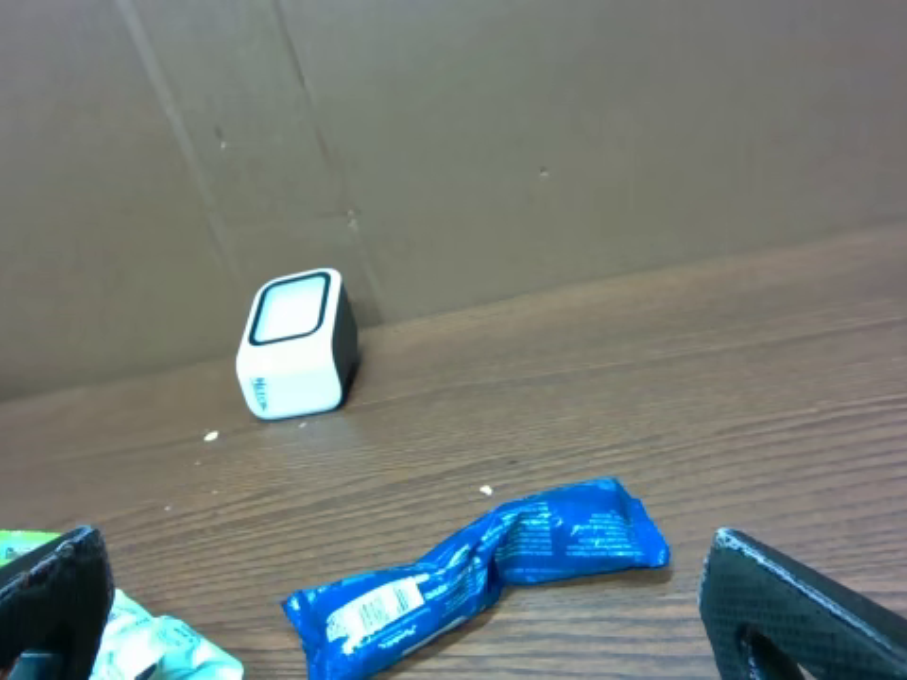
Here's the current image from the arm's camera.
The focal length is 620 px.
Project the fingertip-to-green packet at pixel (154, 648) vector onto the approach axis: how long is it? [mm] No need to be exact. 121 millimeters or so.
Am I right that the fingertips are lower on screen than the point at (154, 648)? No.
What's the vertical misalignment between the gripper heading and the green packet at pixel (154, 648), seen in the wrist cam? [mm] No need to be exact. Move 174 millimeters down.
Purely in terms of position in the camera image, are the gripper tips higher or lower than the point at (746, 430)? The gripper tips are lower in the camera image.
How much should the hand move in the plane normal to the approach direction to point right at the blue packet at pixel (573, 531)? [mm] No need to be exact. You'd move 82 millimeters right and 139 millimeters down.
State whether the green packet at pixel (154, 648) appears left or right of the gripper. Easy: left.
